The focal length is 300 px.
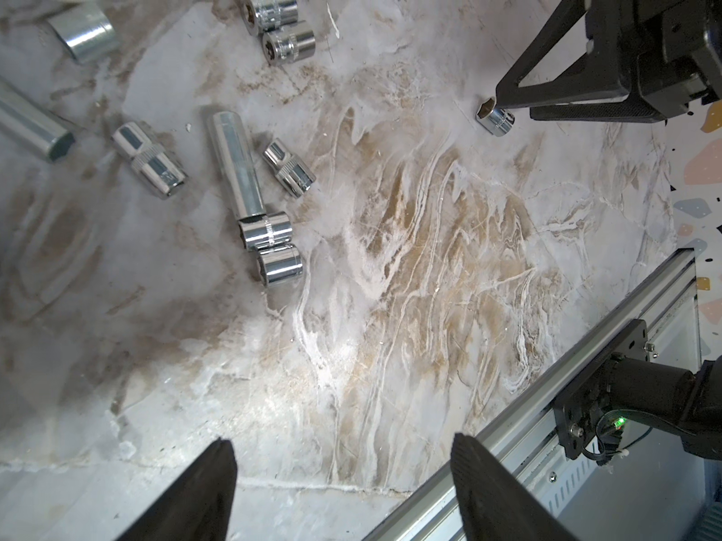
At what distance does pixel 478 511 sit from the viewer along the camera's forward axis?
0.08m

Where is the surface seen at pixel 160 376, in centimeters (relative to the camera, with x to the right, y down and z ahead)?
(-9.9, 4.9, 14.3)

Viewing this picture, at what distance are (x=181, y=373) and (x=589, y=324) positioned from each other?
40.1 cm

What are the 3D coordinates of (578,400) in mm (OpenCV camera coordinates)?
(225, 127, 325)

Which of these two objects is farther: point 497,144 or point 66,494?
point 497,144

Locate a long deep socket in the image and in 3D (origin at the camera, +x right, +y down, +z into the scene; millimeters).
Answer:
(237, 168), at (-61, -46, 148)

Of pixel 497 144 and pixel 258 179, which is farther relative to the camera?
pixel 497 144

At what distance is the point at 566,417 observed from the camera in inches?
12.33

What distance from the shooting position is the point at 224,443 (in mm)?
88

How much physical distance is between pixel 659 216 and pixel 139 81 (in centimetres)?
58.9

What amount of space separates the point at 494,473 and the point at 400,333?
14.2cm

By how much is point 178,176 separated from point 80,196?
0.04 metres

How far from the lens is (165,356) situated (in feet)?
0.47

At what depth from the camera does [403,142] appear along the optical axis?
21.6cm

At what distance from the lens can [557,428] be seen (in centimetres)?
32.1

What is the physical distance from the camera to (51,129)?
0.11 meters

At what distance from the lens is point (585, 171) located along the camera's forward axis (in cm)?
33.7

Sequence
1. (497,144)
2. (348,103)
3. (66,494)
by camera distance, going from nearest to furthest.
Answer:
(66,494), (348,103), (497,144)
